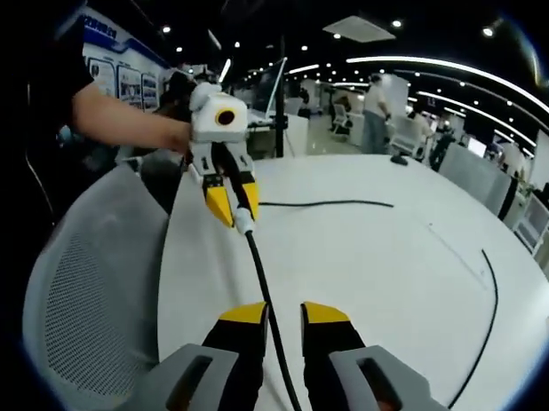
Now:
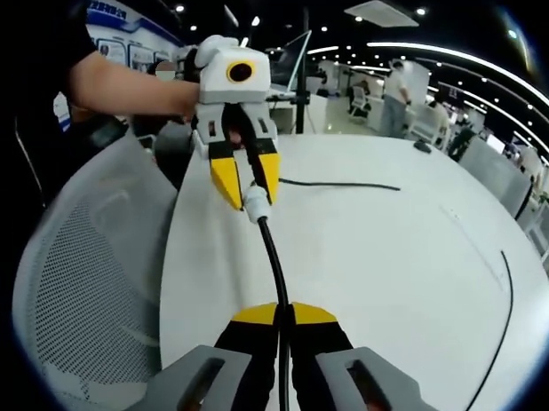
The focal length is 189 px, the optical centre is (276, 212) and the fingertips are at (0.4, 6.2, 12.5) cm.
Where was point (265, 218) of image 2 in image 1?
[251, 232]
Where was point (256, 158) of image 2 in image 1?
[240, 186]
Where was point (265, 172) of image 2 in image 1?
[248, 197]
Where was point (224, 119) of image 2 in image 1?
[213, 155]
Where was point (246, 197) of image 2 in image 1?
[235, 217]
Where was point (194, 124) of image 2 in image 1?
[188, 158]
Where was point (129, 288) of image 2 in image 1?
[127, 303]
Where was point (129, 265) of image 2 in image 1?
[127, 282]
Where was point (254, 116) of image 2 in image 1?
[236, 153]
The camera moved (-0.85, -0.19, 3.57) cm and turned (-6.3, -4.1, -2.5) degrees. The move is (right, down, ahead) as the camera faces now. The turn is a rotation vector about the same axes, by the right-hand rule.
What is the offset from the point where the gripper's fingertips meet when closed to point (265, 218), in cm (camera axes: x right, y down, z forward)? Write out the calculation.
Same point in image 1: (251, 232)
Lens distortion: small
With the camera's turn undone = (251, 232) rotated by (6.3, 4.1, 2.5) degrees = (264, 210)
Parallax in y = 210 − 218 = -8 px, too small to triangulate
Estimated depth ≈ 15.3 cm
Right of the camera = (x − centre x) × depth ÷ focal length = (265 − 276) × 15.3 ÷ 189 = -0.9 cm
Down from the camera = (y − centre y) × depth ÷ focal length = (218 − 212) × 15.3 ÷ 189 = 0.5 cm
Offset = (right, down, depth) − fingertips = (-0.9, 0.5, 15.3) − (0.4, 6.2, 12.5) = (-1.3, -5.7, 2.8) cm
If I closed now, would that point be between the fingertips? no
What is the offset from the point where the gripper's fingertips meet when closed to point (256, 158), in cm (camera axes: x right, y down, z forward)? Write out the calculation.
Same point in image 1: (240, 186)
Lens distortion: small
With the camera's turn undone = (240, 186) rotated by (6.3, 4.1, 2.5) degrees = (255, 164)
Parallax in y = 164 − 158 = 6 px, too small to triangulate
Estimated depth ≈ 18.3 cm
Right of the camera ≈ -2.0 cm
Down from the camera ≈ -5.4 cm
Offset = (right, down, depth) − fingertips = (-2.0, -5.4, 18.3) − (0.4, 6.2, 12.5) = (-2.4, -11.6, 5.8) cm
If I closed now, would that point be between the fingertips? no
